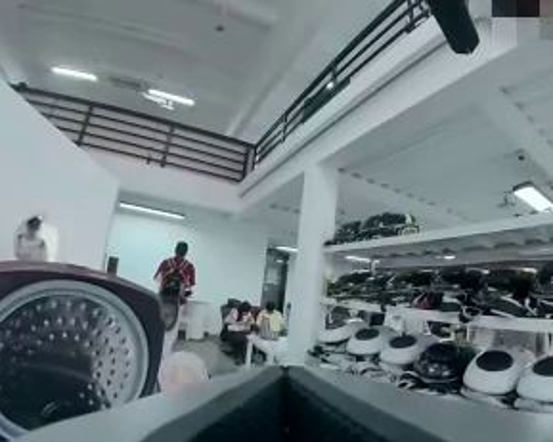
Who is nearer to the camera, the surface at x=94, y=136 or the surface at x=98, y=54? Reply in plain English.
It's the surface at x=94, y=136.
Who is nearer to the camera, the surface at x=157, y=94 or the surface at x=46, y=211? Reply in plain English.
It's the surface at x=46, y=211.
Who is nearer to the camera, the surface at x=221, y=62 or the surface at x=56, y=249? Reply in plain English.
It's the surface at x=56, y=249.
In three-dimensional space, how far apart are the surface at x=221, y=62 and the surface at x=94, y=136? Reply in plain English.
~11.7 ft
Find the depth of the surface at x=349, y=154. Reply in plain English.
8.1 ft or so.
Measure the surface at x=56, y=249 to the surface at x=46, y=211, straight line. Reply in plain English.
~1.3 ft
